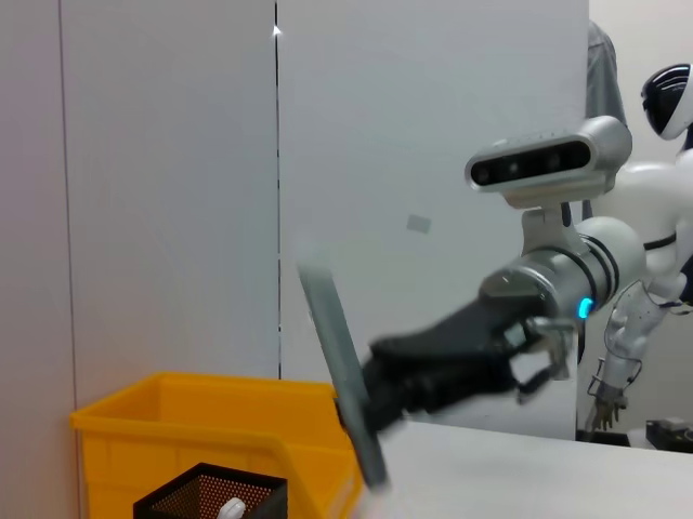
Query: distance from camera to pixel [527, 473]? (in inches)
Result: I'd say 28.2 inches.
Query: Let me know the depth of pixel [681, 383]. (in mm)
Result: The camera is 2421 millimetres from pixel [681, 383].
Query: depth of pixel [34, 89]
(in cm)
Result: Maybe 51.4 centimetres.
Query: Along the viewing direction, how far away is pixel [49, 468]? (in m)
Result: I'd estimate 0.538 metres.
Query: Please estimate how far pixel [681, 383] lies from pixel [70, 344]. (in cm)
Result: roughly 240.3 centimetres
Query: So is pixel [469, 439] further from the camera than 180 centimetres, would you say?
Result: No
